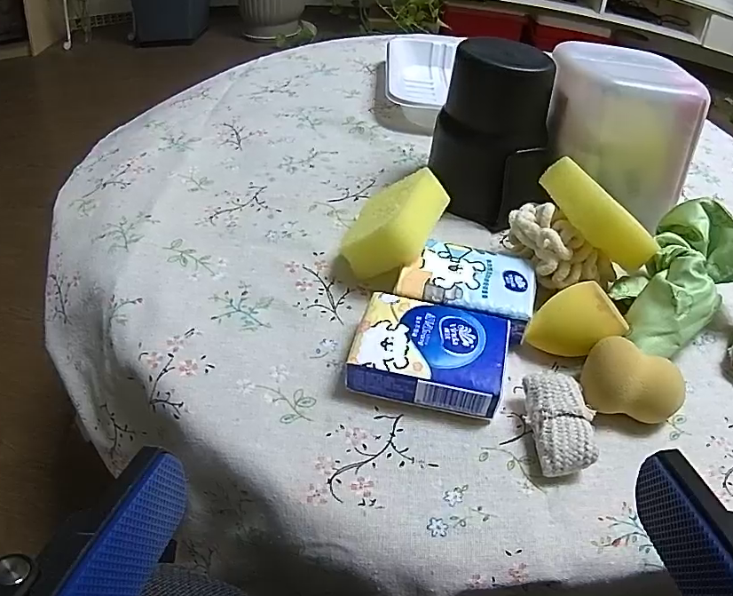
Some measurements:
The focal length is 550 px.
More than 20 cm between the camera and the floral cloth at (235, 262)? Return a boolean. true
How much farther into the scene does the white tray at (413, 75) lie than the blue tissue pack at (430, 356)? 32.3 cm
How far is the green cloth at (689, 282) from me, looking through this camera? 28.0 cm
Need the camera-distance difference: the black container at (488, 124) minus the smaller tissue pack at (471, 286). 4.8 cm
